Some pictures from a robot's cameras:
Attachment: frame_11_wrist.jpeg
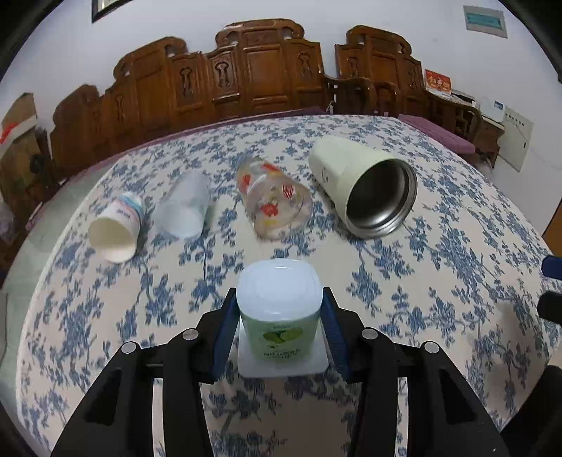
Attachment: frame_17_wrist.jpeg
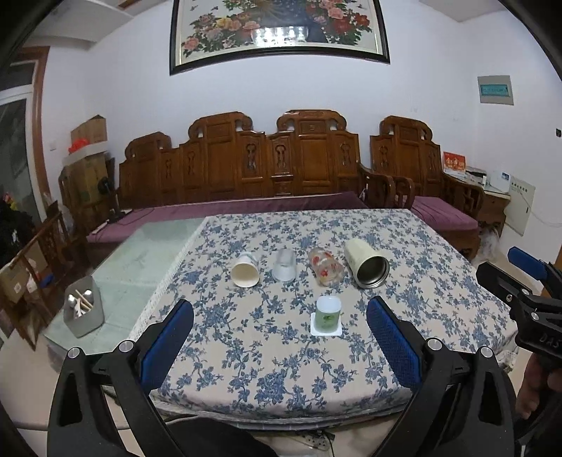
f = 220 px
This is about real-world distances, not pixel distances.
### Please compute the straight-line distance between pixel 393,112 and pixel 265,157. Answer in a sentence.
Taking depth into account, pixel 393,112 and pixel 265,157 are 1120 mm apart.

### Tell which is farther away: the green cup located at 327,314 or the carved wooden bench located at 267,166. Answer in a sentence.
Between the green cup located at 327,314 and the carved wooden bench located at 267,166, the more distant from the lens is the carved wooden bench.

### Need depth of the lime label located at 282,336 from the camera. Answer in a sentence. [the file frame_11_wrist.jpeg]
As far as I can tell, the lime label located at 282,336 is 104 mm from the camera.

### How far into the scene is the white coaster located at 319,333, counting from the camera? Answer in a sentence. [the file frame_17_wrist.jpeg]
The camera's distance to the white coaster located at 319,333 comes out to 393 mm.

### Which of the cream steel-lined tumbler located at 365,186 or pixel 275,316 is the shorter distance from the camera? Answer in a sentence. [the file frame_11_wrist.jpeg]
Depth-wise, of the cream steel-lined tumbler located at 365,186 and pixel 275,316, the nearer is pixel 275,316.

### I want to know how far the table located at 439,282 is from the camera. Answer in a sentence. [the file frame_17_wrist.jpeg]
The image puts the table located at 439,282 at a depth of 475 mm.

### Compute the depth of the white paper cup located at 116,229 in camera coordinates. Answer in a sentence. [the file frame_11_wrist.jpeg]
The scene depth at the white paper cup located at 116,229 is 200 mm.

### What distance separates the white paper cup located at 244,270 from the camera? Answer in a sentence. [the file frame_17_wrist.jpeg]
The scene depth at the white paper cup located at 244,270 is 517 mm.

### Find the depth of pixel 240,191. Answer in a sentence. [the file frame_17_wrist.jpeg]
The depth of pixel 240,191 is 1584 mm.

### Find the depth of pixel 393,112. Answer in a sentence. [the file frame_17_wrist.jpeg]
From where the picture was taken, pixel 393,112 is about 1364 mm away.

